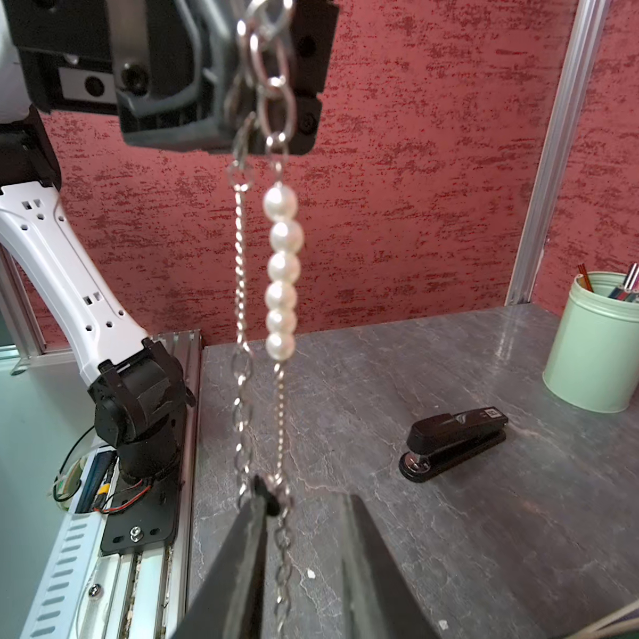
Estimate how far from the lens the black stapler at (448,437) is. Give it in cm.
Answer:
The depth is 40.4 cm.
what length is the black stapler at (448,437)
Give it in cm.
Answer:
Around 14.3 cm long.
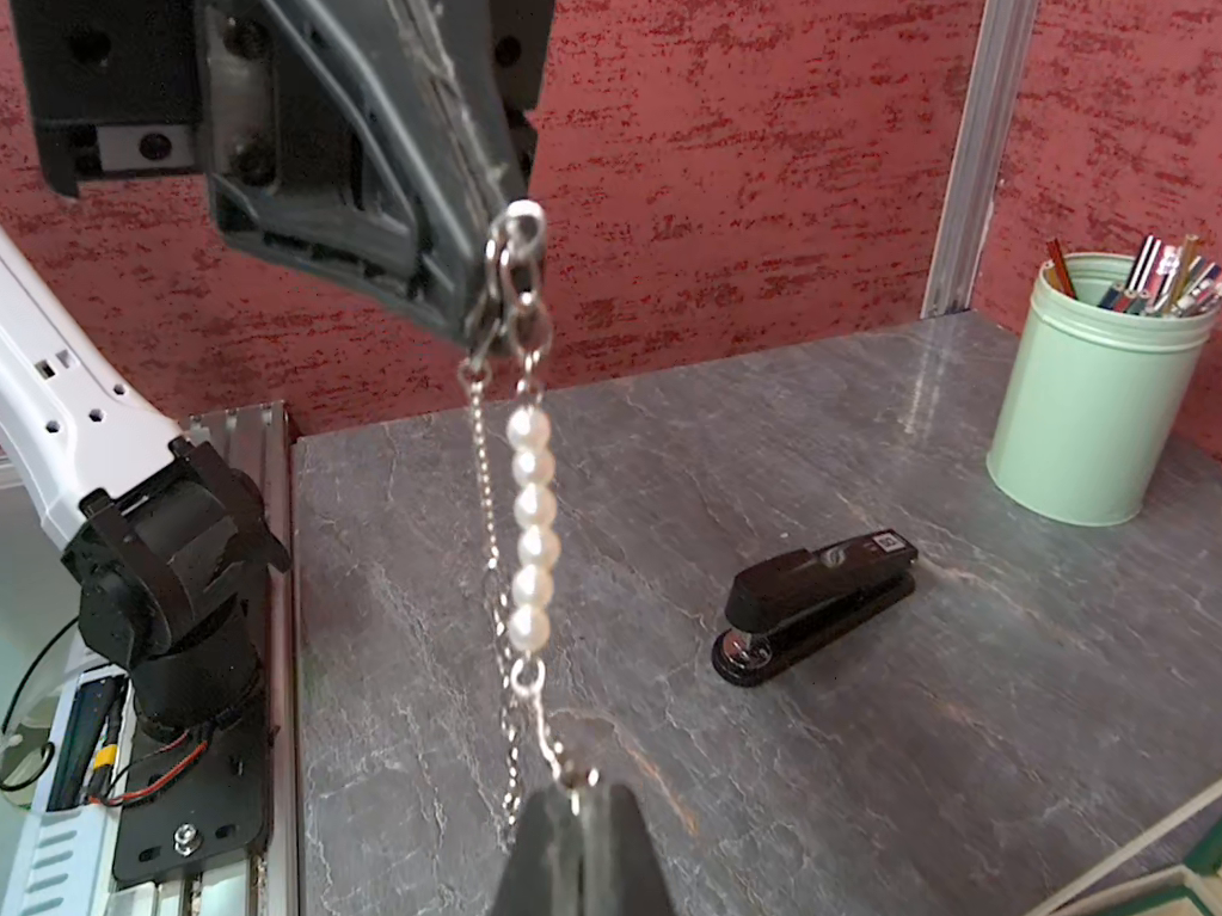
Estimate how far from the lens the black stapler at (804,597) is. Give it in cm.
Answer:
The depth is 46.9 cm.
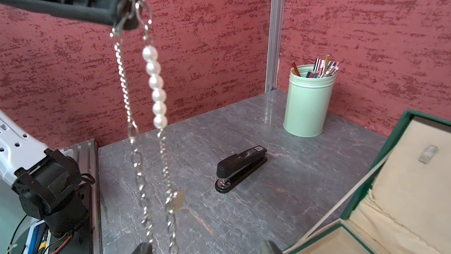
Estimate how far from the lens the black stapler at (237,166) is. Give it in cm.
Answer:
The depth is 43.2 cm.
